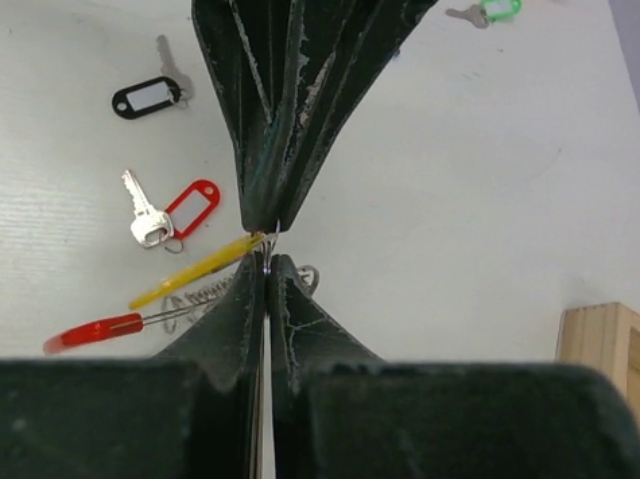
Operator: How long is the red-tagged key at pixel column 193, row 206 from one end to the other?
A) 40 mm
B) 19 mm
Robot: A
Operator: How wide is the red-tagged key at pixel column 193, row 206 where the fingers would close on it? I need it in mm.
Robot: 22 mm.
Operator: How distant is the green-tagged key at pixel column 501, row 7 from the red-tagged key at pixel column 193, row 206?
A) 624 mm
B) 400 mm
Robot: B
